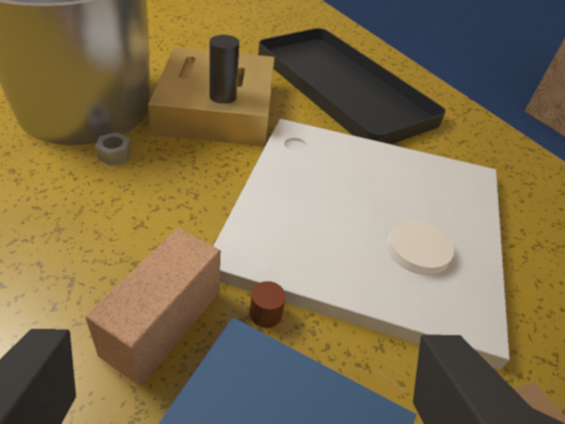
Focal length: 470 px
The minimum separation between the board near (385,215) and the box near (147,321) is 0.2 inches.
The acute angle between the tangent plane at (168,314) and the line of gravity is 1 deg.
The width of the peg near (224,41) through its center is 1.0 inches.
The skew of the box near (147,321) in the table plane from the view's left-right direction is 61 deg.
